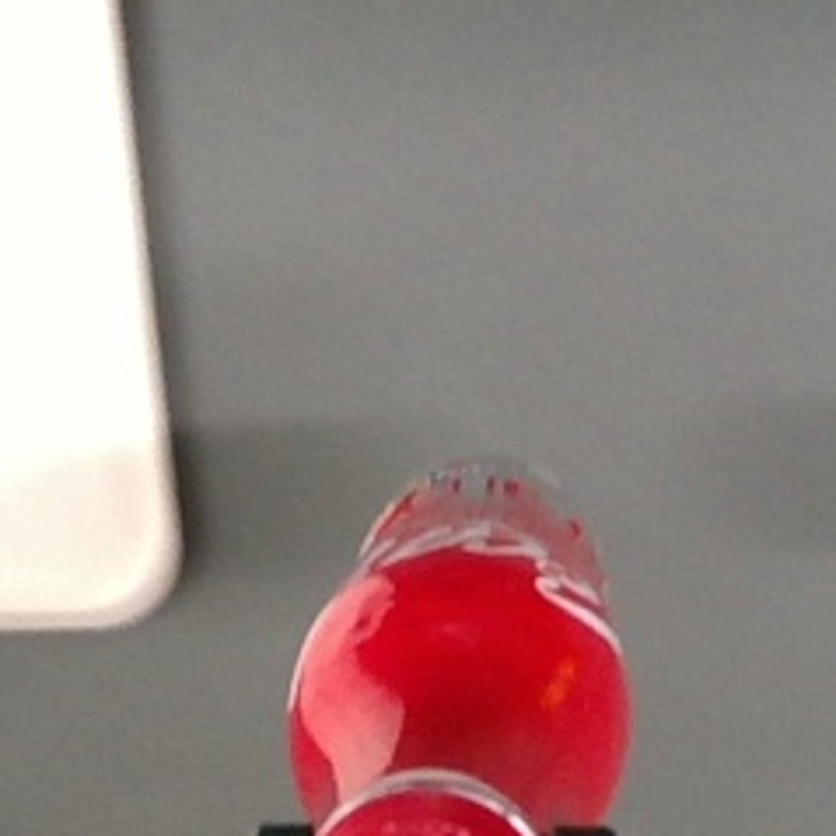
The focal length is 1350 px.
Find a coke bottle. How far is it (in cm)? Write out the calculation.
Pixel: (456, 701)
Edge pixels: (294, 781), (612, 786)
Size in pixels = √((612 − 294)² + (786 − 781)²) = 318 px
Real size ≈ 4.4 cm
Distance = focal length × real size ÷ size in pixels = 1350 × 4.4 ÷ 318 = 18.7 cm
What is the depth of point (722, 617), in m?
0.491
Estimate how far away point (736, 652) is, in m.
0.495
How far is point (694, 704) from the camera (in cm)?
50.2
